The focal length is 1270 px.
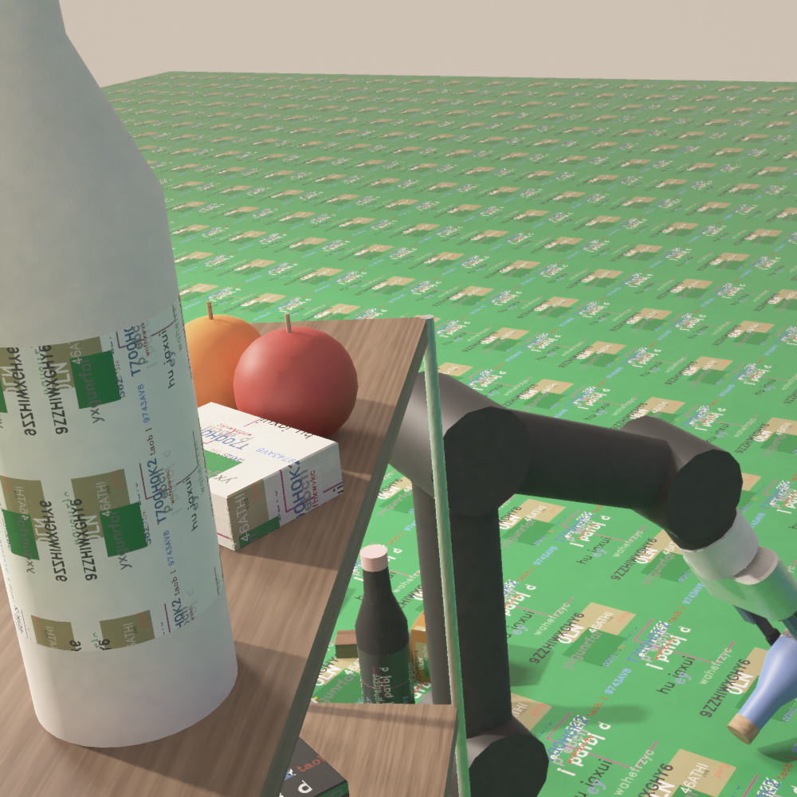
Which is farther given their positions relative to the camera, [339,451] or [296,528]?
[339,451]

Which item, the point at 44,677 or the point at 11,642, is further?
the point at 11,642

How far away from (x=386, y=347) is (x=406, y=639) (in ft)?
2.300

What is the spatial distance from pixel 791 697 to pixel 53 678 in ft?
3.632

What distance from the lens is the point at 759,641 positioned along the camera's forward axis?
62.33 inches

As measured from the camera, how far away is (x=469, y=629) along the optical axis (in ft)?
3.679

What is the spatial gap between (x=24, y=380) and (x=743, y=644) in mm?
1342

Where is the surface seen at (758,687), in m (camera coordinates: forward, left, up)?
(1.388, -0.393, -0.316)

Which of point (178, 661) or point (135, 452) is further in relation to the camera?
point (178, 661)

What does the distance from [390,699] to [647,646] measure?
35.6 cm

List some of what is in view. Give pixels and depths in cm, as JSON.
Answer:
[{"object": "bottle", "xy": [382, 635], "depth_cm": 141.1}]

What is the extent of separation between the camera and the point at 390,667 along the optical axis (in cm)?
142.6

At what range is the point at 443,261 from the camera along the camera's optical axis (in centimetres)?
324.8

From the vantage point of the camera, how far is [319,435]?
2.153ft

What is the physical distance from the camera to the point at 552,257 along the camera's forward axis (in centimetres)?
320.0

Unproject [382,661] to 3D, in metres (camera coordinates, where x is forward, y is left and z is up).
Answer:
(1.423, 0.017, -0.295)

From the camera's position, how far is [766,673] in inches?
54.58

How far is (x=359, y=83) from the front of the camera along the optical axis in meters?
6.209
